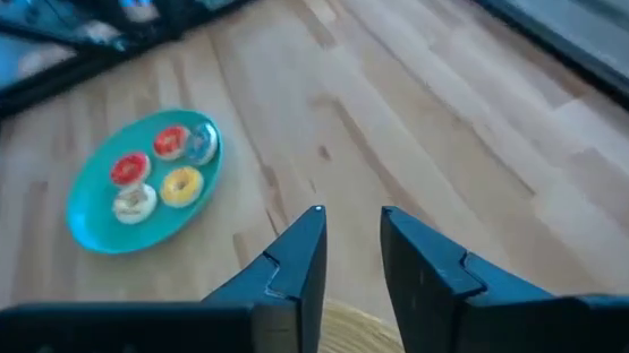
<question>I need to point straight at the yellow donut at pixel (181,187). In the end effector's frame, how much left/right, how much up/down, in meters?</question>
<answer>0.169 meters to the left; 0.111 meters down.</answer>
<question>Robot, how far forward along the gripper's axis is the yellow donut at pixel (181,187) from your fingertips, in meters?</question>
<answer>0.280 meters.</answer>
